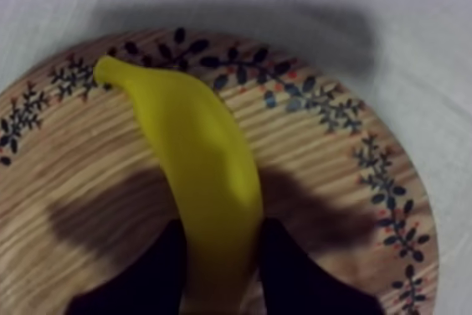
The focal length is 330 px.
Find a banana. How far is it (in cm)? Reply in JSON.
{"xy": [197, 151], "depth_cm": 11.9}
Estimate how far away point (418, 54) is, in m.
0.148
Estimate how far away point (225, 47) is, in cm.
13.6
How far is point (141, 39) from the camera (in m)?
0.133
